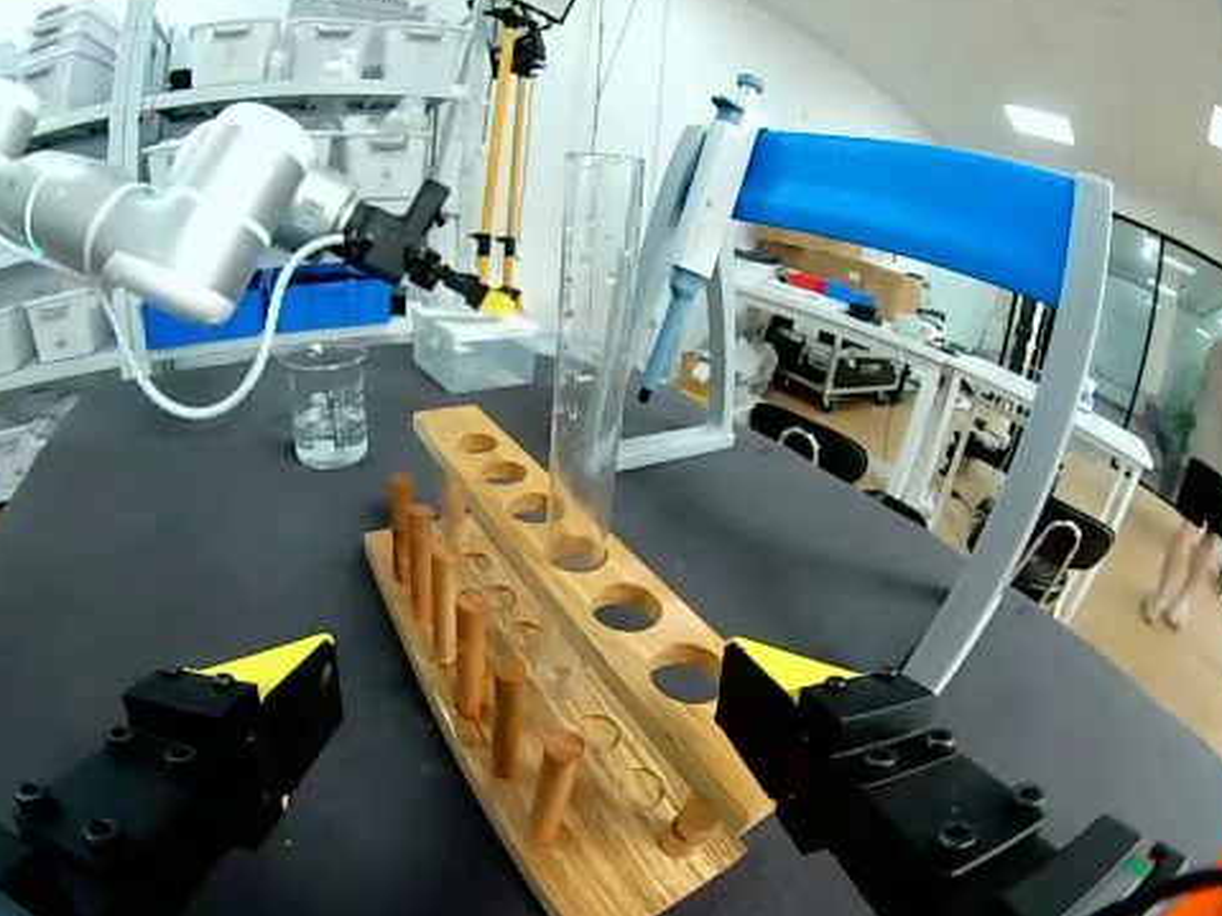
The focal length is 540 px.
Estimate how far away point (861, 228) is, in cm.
22.9
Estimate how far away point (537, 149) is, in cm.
224.1
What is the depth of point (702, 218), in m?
0.290
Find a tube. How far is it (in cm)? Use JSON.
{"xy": [605, 184], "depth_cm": 11.8}
